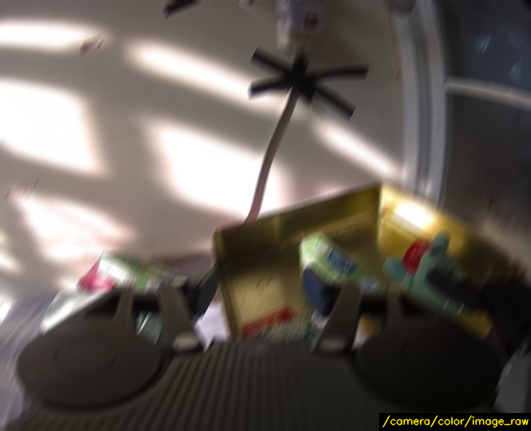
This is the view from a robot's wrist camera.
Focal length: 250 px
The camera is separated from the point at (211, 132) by 346 mm.
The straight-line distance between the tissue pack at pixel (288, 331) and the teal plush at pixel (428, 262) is 148 mm.
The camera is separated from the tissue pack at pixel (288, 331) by 197 mm.
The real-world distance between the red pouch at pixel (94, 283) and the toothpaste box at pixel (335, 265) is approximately 326 mm.
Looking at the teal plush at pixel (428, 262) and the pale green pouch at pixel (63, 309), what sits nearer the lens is the teal plush.
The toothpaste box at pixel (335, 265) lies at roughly 274 mm from the camera.
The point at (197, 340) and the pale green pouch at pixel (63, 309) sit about 348 mm from each other.
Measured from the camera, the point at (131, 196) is 345 mm away.
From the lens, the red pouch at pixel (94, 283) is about 286 mm away.
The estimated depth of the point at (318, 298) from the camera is 107 mm.
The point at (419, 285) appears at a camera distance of 194 mm.
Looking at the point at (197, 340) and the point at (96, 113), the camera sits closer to the point at (197, 340).
